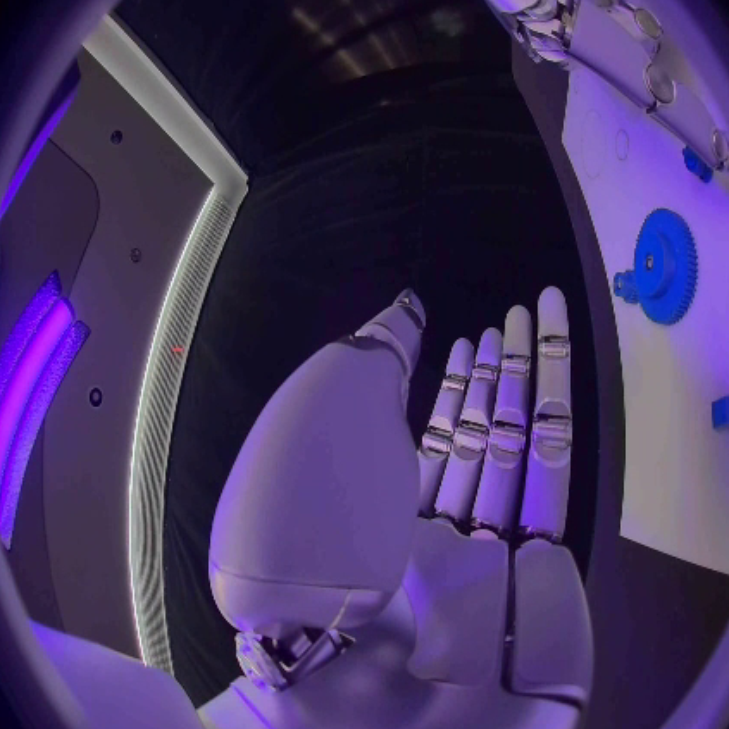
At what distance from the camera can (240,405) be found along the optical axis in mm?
854

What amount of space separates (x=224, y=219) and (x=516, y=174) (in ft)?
5.41

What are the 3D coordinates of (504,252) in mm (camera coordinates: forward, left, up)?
(577, -401, 269)

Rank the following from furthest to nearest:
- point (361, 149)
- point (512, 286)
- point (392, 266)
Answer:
1. point (361, 149)
2. point (392, 266)
3. point (512, 286)

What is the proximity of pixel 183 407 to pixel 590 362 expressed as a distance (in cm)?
167.7

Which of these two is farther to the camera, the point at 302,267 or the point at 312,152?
the point at 312,152

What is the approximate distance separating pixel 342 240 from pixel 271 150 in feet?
3.75

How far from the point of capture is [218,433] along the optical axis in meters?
0.88

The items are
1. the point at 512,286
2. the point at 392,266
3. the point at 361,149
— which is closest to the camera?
the point at 512,286

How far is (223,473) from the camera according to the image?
811 millimetres

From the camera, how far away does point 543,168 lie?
58.1 cm

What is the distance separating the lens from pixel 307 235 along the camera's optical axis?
37.42 inches

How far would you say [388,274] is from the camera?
0.72 metres

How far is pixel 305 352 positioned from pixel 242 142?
154.2 cm

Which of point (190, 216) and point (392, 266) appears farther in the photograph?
point (190, 216)

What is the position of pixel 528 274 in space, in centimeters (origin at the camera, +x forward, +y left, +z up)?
(53.1, -44.9, 20.7)

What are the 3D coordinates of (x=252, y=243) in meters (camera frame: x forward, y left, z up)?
(1.148, 0.619, 0.531)

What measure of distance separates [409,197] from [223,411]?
1.01 m

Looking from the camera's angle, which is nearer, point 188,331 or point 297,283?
point 297,283

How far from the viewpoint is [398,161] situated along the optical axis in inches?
33.78

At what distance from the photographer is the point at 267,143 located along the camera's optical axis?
130.8 cm

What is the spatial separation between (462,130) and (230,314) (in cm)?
127.7

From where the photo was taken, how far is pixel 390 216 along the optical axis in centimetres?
78.3
